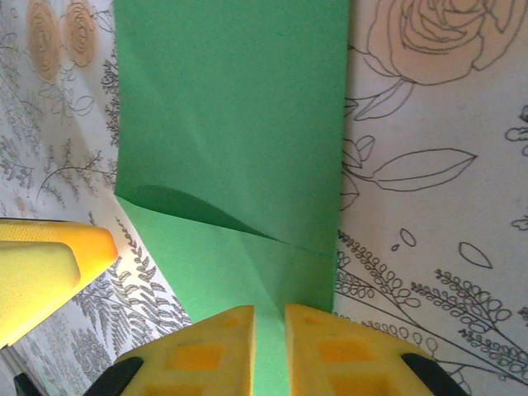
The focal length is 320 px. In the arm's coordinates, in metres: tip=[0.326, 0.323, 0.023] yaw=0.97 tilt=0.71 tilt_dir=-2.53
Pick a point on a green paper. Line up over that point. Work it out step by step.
Green paper: at (232, 86)
Where the gripper would land: (284, 309)
Error right in the image ≈ -0.016 m
Error up in the image ≈ 0.066 m
Image right, in the arm's axes = (cos(yaw), sin(yaw)) = (cos(0.97), sin(0.97)) = (0.565, 0.825)
Image up, in the arm's axes = (-sin(yaw), cos(yaw)) = (-0.825, 0.565)
Move = error right * image right + error up * image up = -0.016 * (0.565, 0.825) + 0.066 * (-0.825, 0.565) = (-0.063, 0.024) m
Target = tip + move = (0.326, 0.323) + (-0.063, 0.024) = (0.263, 0.347) m
Length of the move = sqrt((-0.063)^2 + 0.024^2) = 0.067 m
Already lined up (within 0.02 m)? 0.067 >= 0.02, so no
